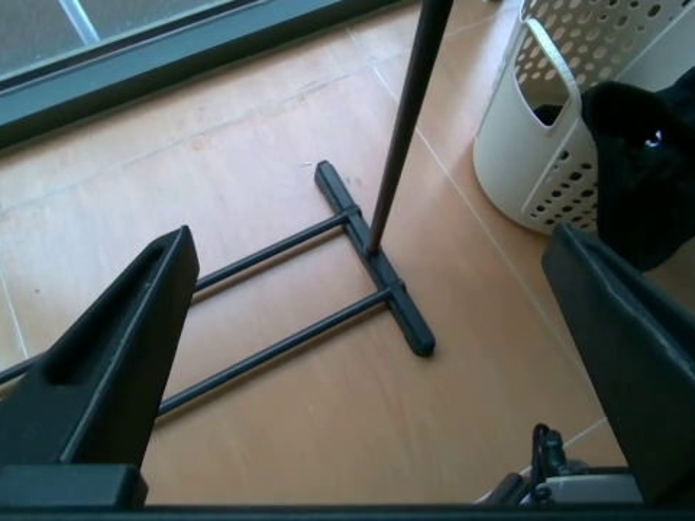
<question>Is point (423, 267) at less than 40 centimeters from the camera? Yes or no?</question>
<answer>No</answer>
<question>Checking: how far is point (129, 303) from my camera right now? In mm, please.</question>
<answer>It's roughly 164 millimeters from the lens.</answer>
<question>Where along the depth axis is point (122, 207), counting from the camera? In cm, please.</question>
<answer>That's 86.0 centimeters.</answer>
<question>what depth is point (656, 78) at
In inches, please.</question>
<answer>About 32.9 inches from the camera.</answer>
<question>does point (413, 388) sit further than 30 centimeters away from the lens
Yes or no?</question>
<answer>Yes</answer>
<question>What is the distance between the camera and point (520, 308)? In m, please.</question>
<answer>Point (520, 308) sits about 0.841 meters away.</answer>
